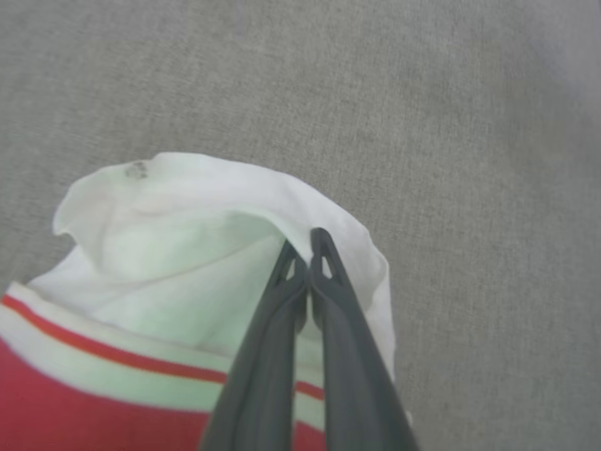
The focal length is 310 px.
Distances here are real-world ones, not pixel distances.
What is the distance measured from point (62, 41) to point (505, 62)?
251mm

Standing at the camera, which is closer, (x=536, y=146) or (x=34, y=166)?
(x=34, y=166)

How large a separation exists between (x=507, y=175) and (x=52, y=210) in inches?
8.59

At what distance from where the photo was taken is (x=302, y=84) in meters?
0.156

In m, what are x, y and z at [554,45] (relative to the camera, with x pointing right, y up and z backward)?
(0.176, 0.125, -0.190)

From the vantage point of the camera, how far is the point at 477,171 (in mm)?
155

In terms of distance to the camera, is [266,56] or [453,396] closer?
[453,396]

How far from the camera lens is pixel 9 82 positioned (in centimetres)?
14.8

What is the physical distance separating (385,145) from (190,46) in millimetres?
112

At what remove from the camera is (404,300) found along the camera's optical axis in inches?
5.29

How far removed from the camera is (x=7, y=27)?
157mm

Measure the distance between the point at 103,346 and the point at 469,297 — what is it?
153mm

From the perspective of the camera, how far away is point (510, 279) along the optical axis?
144 millimetres

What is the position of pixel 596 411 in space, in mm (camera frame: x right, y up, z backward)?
(147, -94, -138)

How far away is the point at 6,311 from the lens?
0.126m

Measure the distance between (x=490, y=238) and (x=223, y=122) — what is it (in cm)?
14.3

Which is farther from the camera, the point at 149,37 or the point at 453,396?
the point at 149,37

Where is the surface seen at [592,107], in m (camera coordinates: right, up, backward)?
(0.197, 0.080, -0.184)

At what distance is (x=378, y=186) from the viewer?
146 mm

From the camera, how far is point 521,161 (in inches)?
6.37

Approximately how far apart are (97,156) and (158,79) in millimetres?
47
